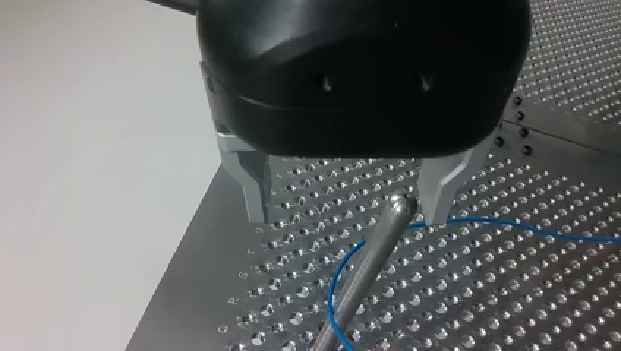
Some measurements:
(1) Please report the distance between the lens and pixel (28, 104). Measure in metres.
Solution: 0.374
(2) What's the camera depth reading for the post at (369, 259)? Measure in metres.
Solution: 0.191
(3) Distance of pixel (520, 201) relative to the post at (369, 259)? Measure in metres.
Solution: 0.284
(4) Distance of pixel (28, 104) relative to pixel (177, 161)? Measure in metres.
Solution: 0.136
(5) Who's farther from the camera here, pixel (520, 201) or pixel (330, 263)?
Solution: pixel (520, 201)
(6) Pixel (377, 180) is how far from the camera? Measure in metres.
Solution: 0.394
(7) camera to pixel (317, 237) distance pls
Measure in metres.
Solution: 0.340
(8) Could you estimate how far pixel (177, 161) is from the camera? Measure in metres.
Solution: 0.366
